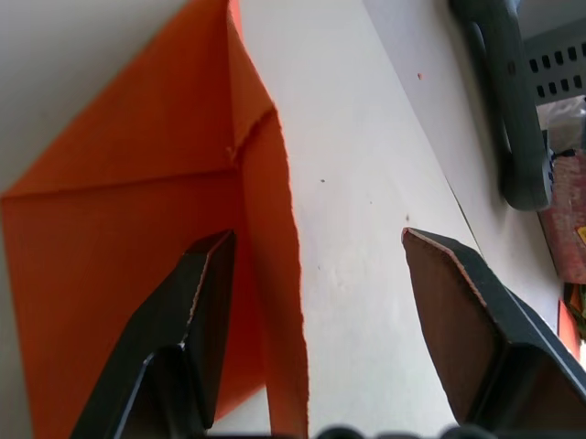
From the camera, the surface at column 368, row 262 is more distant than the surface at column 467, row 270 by 100mm.
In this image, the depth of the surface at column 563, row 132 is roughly 362mm.
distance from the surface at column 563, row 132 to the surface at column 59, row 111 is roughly 438mm
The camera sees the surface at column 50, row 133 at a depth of 84mm.
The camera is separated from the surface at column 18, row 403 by 77mm.
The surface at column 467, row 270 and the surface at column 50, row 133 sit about 96mm from each other.
